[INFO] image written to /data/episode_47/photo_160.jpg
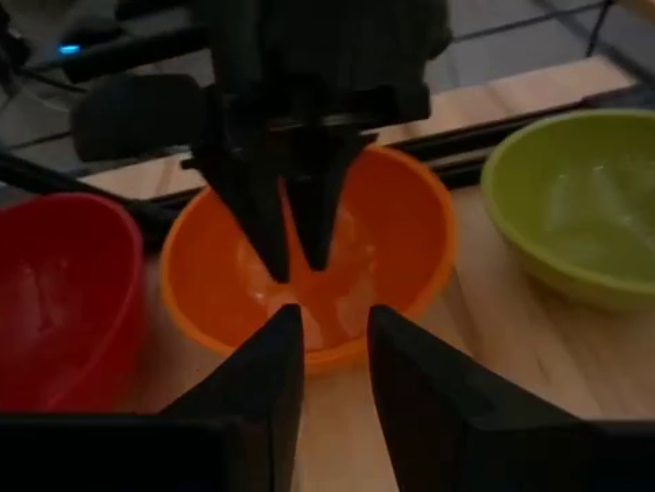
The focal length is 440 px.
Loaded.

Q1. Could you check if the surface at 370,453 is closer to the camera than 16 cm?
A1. No.

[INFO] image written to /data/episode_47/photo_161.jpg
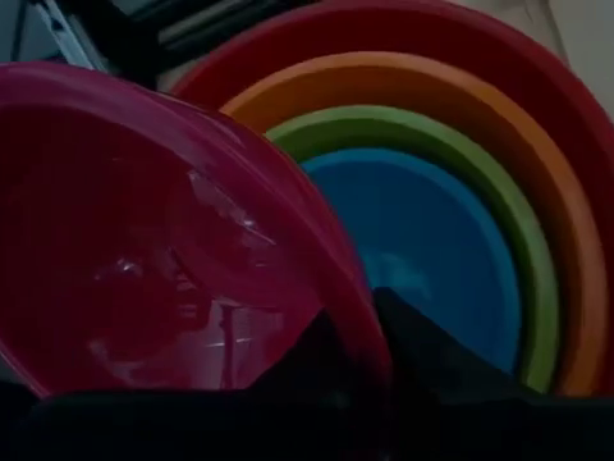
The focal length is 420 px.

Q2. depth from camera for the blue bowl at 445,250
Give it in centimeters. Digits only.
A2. 18.6

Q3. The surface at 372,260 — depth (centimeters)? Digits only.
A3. 20.3

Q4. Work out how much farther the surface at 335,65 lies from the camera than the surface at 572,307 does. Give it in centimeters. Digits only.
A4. 5.9

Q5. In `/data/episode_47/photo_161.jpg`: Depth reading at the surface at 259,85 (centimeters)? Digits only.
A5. 22.0

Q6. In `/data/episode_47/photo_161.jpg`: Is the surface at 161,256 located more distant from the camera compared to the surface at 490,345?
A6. No.

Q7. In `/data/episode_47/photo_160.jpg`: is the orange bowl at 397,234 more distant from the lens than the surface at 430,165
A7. No.

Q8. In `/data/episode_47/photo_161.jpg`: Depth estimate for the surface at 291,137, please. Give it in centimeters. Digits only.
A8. 21.9

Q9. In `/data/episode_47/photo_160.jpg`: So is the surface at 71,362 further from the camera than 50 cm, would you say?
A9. No.

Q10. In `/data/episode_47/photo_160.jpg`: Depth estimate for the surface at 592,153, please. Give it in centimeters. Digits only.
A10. 39.2

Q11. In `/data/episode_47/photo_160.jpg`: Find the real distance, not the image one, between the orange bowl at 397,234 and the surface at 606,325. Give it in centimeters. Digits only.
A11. 16.8

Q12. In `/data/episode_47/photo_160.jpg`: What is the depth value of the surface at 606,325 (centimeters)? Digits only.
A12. 34.6

